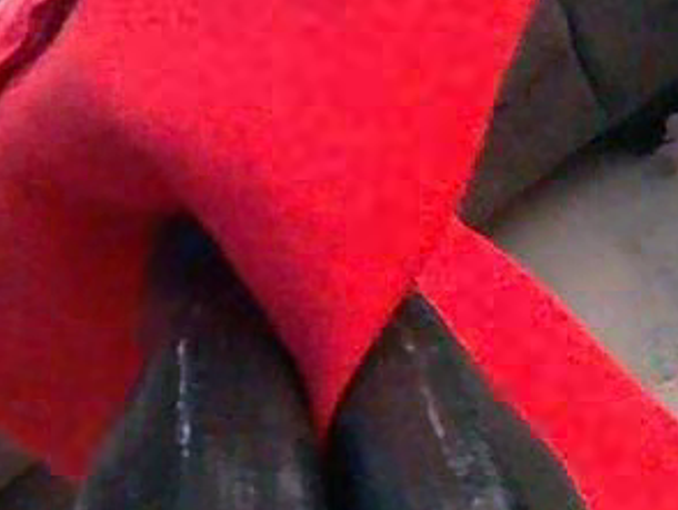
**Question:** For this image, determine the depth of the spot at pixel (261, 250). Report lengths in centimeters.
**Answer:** 6.5 centimeters from the camera.

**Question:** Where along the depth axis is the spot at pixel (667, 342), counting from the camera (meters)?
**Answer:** Depth: 1.009 meters.

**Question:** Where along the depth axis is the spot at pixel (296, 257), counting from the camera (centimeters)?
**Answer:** Around 6.4 centimeters.

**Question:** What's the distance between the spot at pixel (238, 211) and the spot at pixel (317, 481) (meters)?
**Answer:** Straight line: 0.020 meters.

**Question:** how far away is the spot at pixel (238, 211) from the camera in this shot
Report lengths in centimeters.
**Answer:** Looks like 6.5 centimeters.

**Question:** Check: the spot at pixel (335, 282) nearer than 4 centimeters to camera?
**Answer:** no

